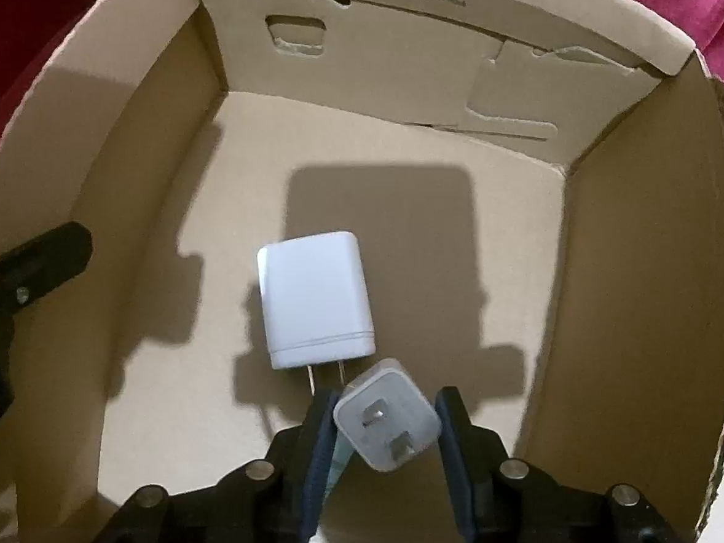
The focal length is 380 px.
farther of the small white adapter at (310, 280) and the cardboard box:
The cardboard box
